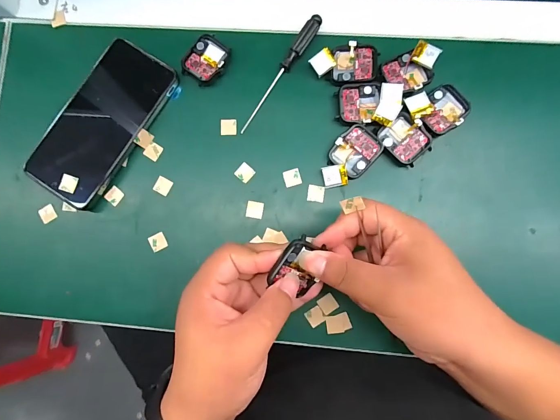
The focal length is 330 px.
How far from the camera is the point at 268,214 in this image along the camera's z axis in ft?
1.019

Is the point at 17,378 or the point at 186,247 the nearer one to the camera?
the point at 186,247

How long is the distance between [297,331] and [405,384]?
3.67 inches

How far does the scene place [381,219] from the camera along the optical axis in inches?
9.19

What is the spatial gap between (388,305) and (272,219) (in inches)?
5.30

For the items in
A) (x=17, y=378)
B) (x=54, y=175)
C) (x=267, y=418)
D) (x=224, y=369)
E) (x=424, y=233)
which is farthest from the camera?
(x=17, y=378)

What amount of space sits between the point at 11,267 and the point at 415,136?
408 mm

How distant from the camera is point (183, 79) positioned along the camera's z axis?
31.8 centimetres

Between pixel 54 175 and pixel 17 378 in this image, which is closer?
pixel 54 175

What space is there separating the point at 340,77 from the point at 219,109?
0.120 meters

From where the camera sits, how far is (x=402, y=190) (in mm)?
310

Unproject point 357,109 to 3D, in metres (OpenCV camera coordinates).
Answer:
(0.072, -0.094, 0.308)

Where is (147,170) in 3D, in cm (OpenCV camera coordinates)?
(-13.1, -3.9, 31.4)

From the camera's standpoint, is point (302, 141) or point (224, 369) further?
point (302, 141)

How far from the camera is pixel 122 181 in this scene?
0.316 meters

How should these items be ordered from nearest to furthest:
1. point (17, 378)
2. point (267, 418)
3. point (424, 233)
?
point (424, 233), point (267, 418), point (17, 378)

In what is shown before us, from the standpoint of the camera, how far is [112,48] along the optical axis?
0.311 meters

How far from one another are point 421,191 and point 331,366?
0.181m

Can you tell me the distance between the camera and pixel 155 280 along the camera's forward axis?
0.302m

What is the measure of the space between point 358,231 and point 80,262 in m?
0.259

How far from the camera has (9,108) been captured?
32.6 centimetres

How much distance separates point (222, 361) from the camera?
206 mm

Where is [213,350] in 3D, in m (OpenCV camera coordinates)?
(-0.043, 0.089, 0.207)
